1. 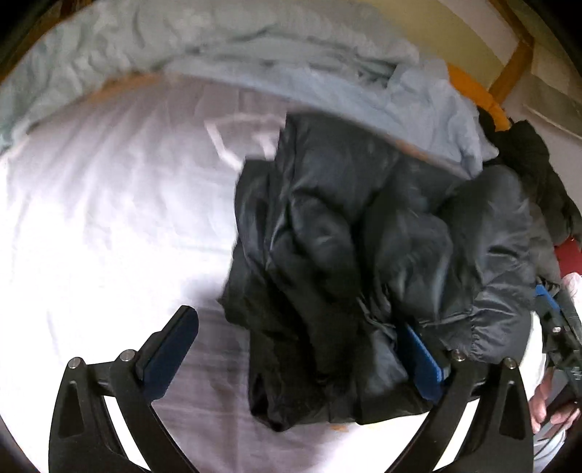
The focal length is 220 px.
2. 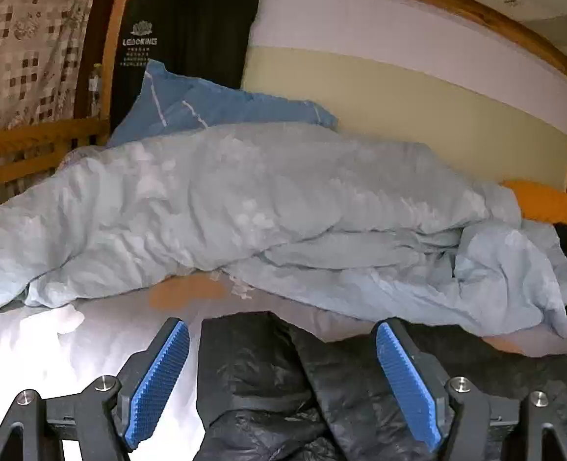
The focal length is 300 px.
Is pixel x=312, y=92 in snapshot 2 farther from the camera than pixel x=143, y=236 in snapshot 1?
yes

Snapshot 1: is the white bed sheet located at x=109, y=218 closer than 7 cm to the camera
no

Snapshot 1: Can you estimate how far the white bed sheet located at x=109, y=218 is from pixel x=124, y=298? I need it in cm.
6.8

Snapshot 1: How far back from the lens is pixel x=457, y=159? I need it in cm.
42.4

